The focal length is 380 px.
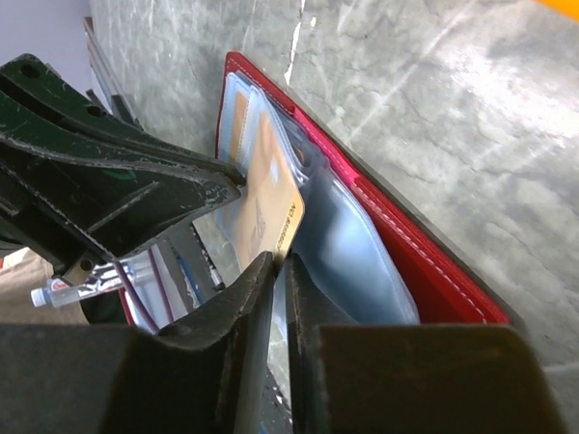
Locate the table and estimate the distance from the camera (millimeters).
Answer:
(459, 100), 87 millimeters

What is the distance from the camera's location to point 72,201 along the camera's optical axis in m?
0.18

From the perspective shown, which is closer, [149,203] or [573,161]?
[573,161]

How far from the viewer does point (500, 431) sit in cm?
2.9

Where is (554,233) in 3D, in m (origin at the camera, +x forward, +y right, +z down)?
(0.076, 0.054, 0.003)

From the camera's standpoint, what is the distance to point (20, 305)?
1.03 metres

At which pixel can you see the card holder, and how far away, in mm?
(392, 225), 107 mm

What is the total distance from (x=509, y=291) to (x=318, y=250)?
65 mm

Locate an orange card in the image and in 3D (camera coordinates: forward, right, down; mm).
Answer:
(266, 182), at (152, -9, -14)

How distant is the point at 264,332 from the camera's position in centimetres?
13.0

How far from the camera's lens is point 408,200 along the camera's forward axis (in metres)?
0.11

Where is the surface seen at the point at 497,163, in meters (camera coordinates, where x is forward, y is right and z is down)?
(0.083, 0.046, -0.012)

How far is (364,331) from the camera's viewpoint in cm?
3.4

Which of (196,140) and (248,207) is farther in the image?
(196,140)

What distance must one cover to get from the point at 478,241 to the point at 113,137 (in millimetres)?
159

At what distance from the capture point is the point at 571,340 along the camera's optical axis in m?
0.08

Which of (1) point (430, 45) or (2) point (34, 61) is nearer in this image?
(1) point (430, 45)

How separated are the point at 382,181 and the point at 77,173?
14.5 centimetres

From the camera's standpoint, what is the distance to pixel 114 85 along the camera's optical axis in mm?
489
